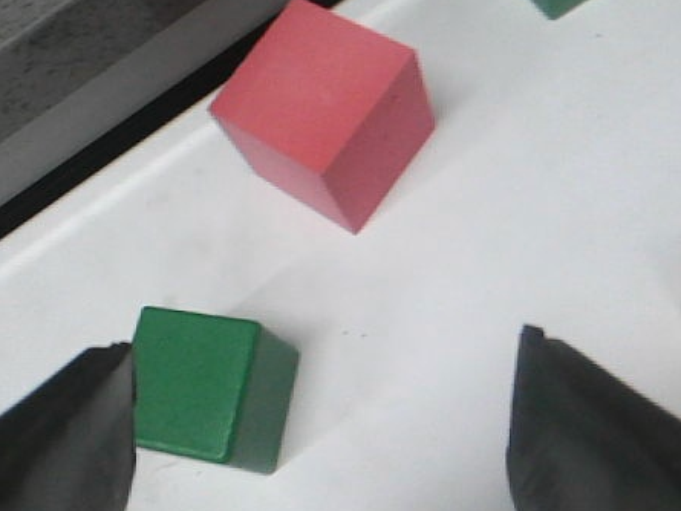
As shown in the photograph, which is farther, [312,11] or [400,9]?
[400,9]

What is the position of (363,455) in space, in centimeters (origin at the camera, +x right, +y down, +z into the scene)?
(0.9, 7.6, 29.3)

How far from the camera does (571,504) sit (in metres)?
0.10

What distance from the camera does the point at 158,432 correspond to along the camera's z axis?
0.26 meters

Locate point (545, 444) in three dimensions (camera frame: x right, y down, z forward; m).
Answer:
(0.028, 0.026, 0.106)

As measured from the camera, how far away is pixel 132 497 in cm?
31.2

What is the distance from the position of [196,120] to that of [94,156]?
5.6cm

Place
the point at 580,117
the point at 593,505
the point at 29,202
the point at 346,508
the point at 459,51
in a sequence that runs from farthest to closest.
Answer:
the point at 29,202
the point at 459,51
the point at 580,117
the point at 346,508
the point at 593,505

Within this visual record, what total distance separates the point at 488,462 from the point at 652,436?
20.5 centimetres

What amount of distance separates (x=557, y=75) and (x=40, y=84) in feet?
0.72

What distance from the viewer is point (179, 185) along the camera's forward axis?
0.36 metres

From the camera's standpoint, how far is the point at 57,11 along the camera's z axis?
0.28 metres

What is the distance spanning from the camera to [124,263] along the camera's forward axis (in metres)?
0.35

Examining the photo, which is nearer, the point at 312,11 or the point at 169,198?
the point at 312,11

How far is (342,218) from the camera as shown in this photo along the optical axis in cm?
31.0

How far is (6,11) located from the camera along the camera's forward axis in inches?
11.32

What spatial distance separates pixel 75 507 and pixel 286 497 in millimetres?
211

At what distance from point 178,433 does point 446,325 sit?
0.11m

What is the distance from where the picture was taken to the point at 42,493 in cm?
8.4

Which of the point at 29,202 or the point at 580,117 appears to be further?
the point at 29,202

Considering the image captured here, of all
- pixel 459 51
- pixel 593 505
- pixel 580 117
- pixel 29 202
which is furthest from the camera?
pixel 29 202

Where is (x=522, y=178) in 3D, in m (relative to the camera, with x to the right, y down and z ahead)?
(0.075, -0.032, 0.313)

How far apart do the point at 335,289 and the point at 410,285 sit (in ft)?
0.10
